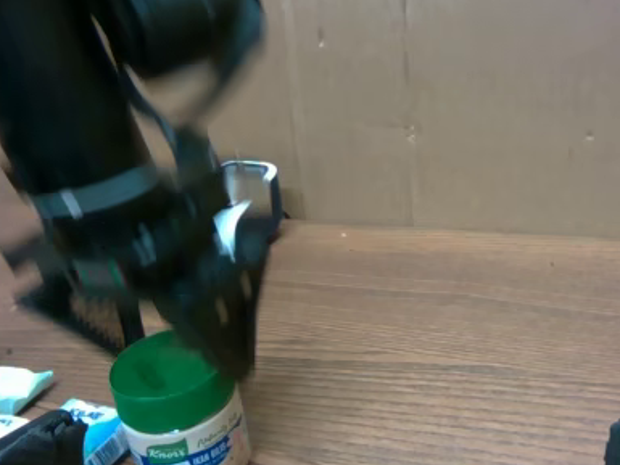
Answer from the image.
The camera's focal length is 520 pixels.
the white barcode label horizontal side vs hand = Left.
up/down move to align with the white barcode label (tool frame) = 18.1 centimetres down.
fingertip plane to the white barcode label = 17.3 centimetres.
